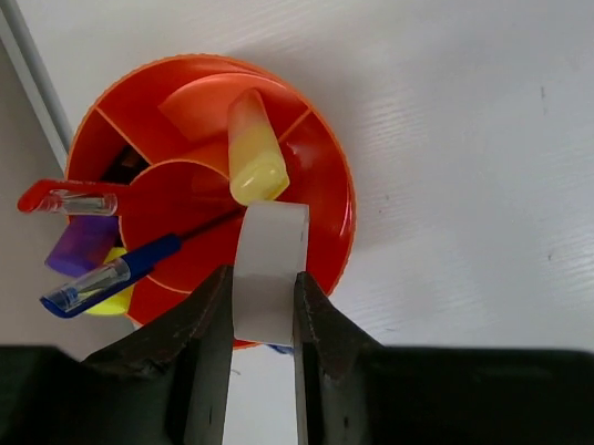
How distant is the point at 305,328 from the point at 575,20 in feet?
0.89

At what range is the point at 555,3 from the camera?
0.845ft

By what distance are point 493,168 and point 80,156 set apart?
247mm

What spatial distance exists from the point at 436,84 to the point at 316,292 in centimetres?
20.7

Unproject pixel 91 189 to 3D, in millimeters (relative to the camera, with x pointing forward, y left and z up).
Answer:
(199, 96, 15)

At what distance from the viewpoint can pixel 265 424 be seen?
0.36 metres

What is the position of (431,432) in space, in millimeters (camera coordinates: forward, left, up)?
(30, -9, -15)

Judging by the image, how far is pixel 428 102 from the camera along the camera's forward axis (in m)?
0.28

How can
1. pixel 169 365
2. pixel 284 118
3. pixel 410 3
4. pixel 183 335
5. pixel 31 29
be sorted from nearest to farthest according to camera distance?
1. pixel 169 365
2. pixel 183 335
3. pixel 284 118
4. pixel 410 3
5. pixel 31 29

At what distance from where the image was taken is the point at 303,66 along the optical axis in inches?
11.05

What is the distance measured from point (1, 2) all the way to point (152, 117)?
18.1 centimetres

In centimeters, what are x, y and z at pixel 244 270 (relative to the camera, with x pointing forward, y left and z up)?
(13.7, 1.7, -1.5)

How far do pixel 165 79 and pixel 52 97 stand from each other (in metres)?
0.15

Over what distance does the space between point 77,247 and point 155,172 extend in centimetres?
5.4

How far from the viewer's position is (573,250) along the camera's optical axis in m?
0.29

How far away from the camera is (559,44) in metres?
0.26

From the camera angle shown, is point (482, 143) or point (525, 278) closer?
point (482, 143)

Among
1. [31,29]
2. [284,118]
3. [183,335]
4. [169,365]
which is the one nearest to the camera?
[169,365]

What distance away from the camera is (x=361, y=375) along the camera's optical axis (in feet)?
0.13

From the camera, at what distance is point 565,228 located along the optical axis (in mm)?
290

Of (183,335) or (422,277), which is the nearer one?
(183,335)

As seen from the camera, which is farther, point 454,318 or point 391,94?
point 454,318

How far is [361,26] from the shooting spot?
27.1cm
